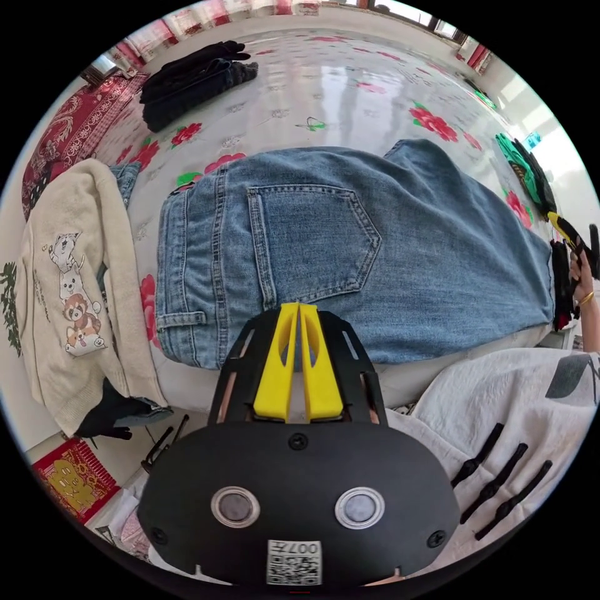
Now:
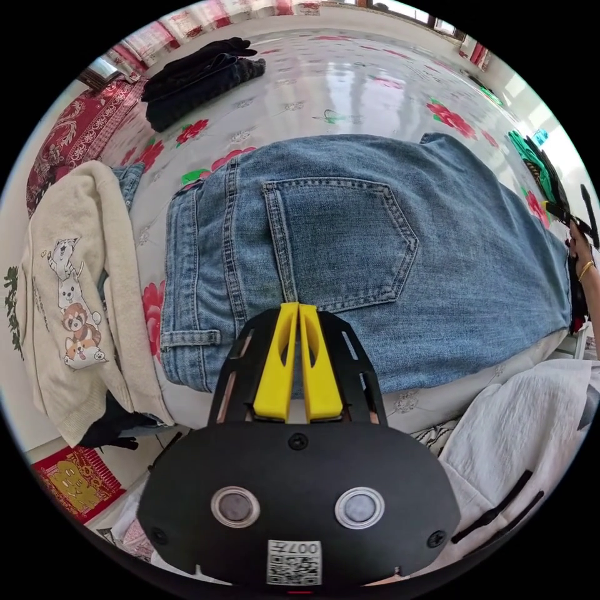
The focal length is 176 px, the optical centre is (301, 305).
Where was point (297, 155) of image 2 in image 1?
[276, 164]
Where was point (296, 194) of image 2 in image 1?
[274, 198]
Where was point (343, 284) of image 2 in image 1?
[315, 277]
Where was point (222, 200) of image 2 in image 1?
[211, 200]
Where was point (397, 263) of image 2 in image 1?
[360, 258]
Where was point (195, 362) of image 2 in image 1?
[186, 339]
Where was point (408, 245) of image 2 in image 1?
[371, 243]
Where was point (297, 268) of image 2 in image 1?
[274, 262]
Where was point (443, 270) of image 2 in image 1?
[405, 264]
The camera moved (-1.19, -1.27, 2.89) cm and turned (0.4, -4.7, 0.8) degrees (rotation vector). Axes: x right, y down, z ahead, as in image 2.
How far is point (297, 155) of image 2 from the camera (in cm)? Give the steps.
Same point in image 1: (276, 164)
Lens distortion: too large to triangulate
Depth by eye ≈ 13.3 cm
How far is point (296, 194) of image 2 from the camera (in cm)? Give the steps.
Same point in image 1: (274, 198)
Lens distortion: too large to triangulate
Depth by eye ≈ 13.7 cm
